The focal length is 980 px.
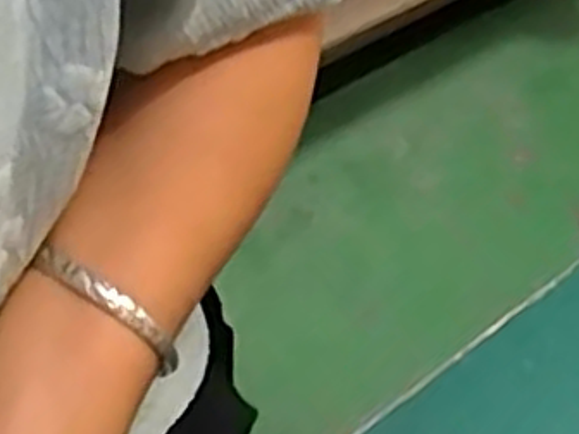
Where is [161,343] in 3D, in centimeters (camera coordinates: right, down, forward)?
(-4.2, 4.1, 33.9)

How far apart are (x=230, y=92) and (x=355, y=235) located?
0.880 metres

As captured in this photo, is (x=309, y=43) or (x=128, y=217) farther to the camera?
(x=309, y=43)

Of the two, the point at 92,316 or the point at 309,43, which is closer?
the point at 92,316

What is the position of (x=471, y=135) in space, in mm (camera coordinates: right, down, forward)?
(248, -111, 1323)

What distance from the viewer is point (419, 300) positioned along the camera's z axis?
114.2 cm

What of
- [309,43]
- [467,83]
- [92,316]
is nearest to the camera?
[92,316]

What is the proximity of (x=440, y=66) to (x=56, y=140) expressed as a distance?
1.200 metres

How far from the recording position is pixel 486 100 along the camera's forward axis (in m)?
1.363

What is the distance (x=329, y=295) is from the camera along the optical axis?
3.722 ft

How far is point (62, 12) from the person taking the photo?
0.254 metres

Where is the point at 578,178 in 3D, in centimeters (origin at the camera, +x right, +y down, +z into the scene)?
(36.7, -4.9, 123.0)

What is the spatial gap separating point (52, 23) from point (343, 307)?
0.887m

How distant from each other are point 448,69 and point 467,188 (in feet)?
0.768

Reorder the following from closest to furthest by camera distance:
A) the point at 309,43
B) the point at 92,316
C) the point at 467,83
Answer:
the point at 92,316, the point at 309,43, the point at 467,83

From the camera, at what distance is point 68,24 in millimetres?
257

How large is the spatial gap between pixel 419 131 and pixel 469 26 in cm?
23.5

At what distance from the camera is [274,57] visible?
1.193ft

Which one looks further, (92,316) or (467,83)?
(467,83)

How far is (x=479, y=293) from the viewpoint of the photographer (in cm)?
114.3

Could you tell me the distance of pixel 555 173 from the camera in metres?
1.244

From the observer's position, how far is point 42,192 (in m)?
0.302

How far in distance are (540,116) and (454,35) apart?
0.732 ft
